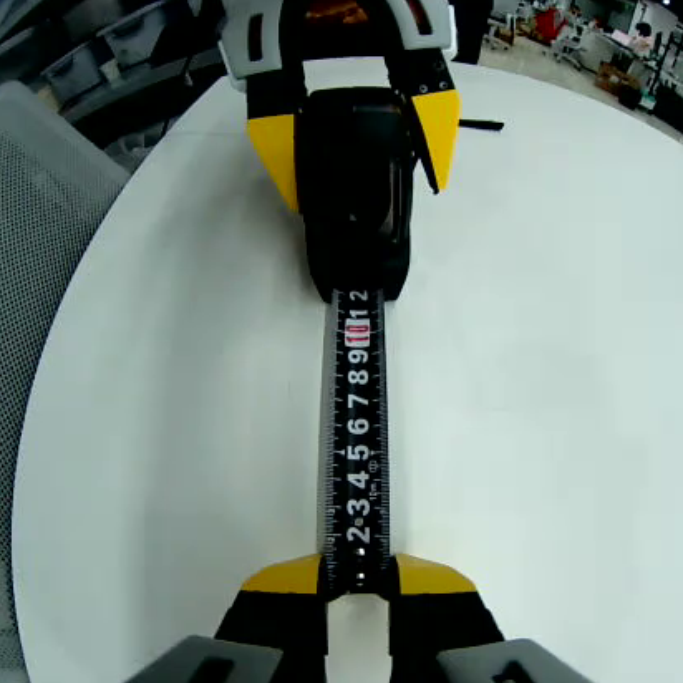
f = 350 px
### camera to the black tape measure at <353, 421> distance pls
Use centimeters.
13.2 cm, roughly.

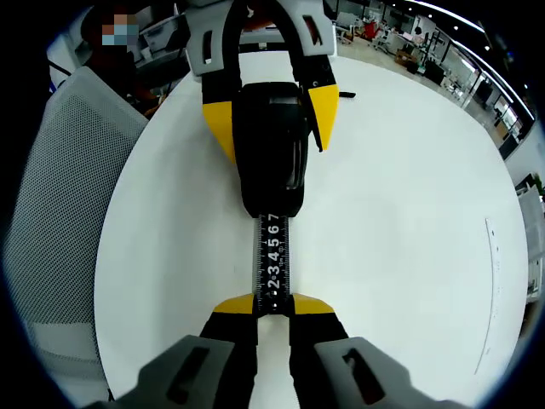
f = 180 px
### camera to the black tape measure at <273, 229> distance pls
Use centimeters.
13.0 cm, roughly.

